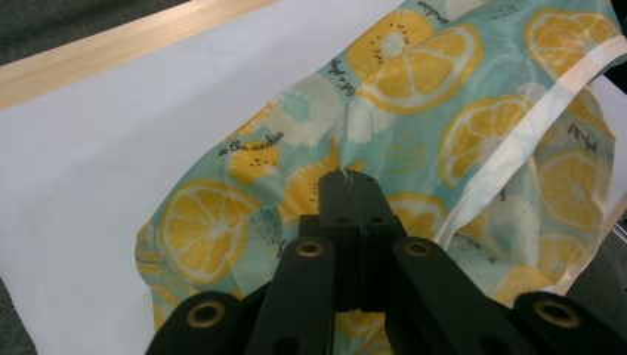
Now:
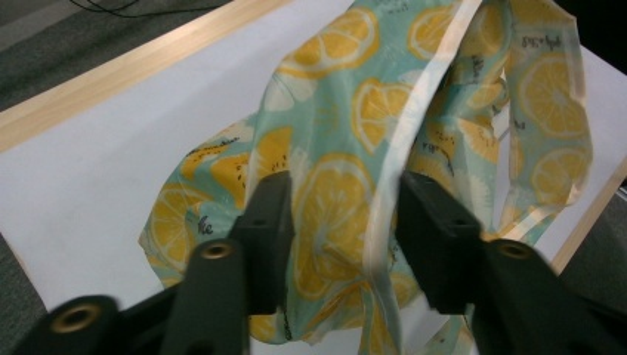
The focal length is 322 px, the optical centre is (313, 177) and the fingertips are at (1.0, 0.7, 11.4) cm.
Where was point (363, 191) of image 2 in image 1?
[432, 223]
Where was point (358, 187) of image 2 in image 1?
[429, 222]
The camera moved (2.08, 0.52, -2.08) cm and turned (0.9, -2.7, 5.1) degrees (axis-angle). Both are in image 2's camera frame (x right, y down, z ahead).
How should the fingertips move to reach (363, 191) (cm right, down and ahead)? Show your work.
Match in image 1: (432, 223)
Lens distortion: small
Without the rotation = (432, 223) rotated by (-0.9, 2.7, -5.1) degrees = (454, 217)
Parallax in x = 454 − 363 = 91 px
Pixels from centre = 454 − 313 = 141 px
Depth = (focal length × move right − pixels from centre × move ahead) ÷ parallax = (322 × 2.08 − 141 × (-2.08)) ÷ 91 = (669.76 − (-293.28)) ÷ 91 = 963.04 ÷ 91 = 10.6 cm
Right of the camera = (x − centre x) × depth ÷ focal length = (363 − 313) × 10.6 ÷ 322 = 1.6 cm
Down from the camera = (y − centre y) × depth ÷ focal length = (191 − 177) × 10.6 ÷ 322 = 0.5 cm
From the fingertips = (right, down, depth) − fingertips = (1.6, 0.5, 10.6) − (1.0, 0.7, 11.4) = (0.6, -0.2, -0.8) cm
Is that point where the fingertips would close? yes
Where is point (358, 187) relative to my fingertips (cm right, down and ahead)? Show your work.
Match in image 1: (429, 222)
Lens distortion: small
Without the rotation = (429, 222) rotated by (-0.9, 2.7, -5.1) degrees = (451, 217)
Parallax in x = 451 − 358 = 93 px
Pixels from centre = 451 − 313 = 138 px
Depth = (focal length × move right − pixels from centre × move ahead) ÷ parallax = (322 × 2.08 − 138 × (-2.08)) ÷ 93 = (669.76 − (-287.04)) ÷ 93 = 956.8 ÷ 93 = 10.3 cm
Right of the camera = (x − centre x) × depth ÷ focal length = (358 − 313) × 10.3 ÷ 322 = 1.4 cm
Down from the camera = (y − centre y) × depth ÷ focal length = (187 − 177) × 10.3 ÷ 322 = 0.3 cm
From the fingertips = (right, down, depth) − fingertips = (1.4, 0.3, 10.3) − (1.0, 0.7, 11.4) = (0.4, -0.4, -1.1) cm
Is that point where the fingertips would close? yes
